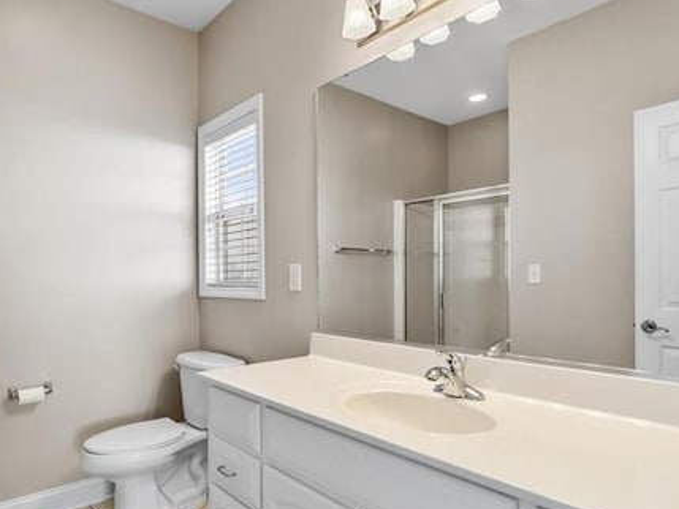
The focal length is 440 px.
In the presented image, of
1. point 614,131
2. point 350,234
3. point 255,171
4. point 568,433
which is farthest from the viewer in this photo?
point 255,171

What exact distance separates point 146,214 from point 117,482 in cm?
134

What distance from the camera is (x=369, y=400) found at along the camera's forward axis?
128 cm

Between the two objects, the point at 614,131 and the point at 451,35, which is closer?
the point at 614,131

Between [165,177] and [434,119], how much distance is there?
63.4 inches

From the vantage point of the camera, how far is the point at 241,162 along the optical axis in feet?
7.47

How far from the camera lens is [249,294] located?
2.16 m

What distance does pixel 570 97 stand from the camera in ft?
3.86

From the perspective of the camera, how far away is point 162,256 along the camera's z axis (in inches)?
95.4

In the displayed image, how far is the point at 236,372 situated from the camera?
145 cm

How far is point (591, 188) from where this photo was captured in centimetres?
113

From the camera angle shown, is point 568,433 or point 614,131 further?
point 614,131

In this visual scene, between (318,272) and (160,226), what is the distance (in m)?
1.12

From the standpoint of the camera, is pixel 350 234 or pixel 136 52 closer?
pixel 350 234

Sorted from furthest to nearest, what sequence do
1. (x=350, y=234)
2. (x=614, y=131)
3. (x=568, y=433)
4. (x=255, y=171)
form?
(x=255, y=171) → (x=350, y=234) → (x=614, y=131) → (x=568, y=433)

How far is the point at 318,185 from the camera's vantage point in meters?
1.84

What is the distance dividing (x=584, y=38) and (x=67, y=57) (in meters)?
2.23

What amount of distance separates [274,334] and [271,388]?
0.78 metres

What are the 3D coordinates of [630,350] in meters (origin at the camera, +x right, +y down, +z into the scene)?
(0.68, 0.23, 1.05)

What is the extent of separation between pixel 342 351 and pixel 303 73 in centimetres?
119

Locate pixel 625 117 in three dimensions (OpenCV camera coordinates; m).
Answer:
(0.65, -0.31, 1.08)

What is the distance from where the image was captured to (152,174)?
95.1 inches

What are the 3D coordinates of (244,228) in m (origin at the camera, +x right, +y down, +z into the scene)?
(-0.49, -0.13, 2.25)
